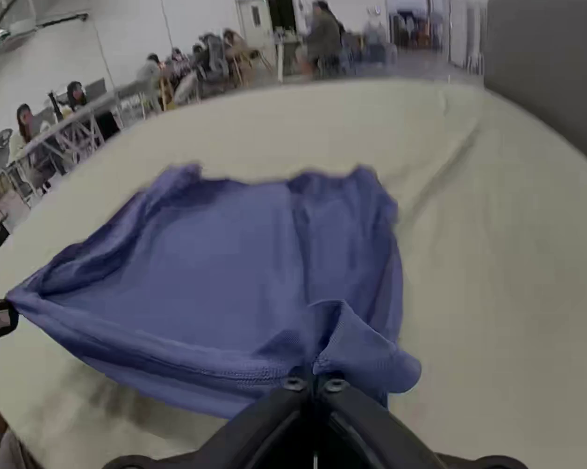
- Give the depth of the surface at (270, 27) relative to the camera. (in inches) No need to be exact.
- 209 inches
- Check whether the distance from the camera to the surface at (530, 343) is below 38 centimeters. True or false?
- true
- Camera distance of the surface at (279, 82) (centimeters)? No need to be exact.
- 399 centimeters
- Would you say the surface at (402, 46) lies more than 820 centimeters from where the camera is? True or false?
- false
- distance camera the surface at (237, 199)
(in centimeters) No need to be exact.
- 31 centimeters
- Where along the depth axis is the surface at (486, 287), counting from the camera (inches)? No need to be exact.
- 9 inches
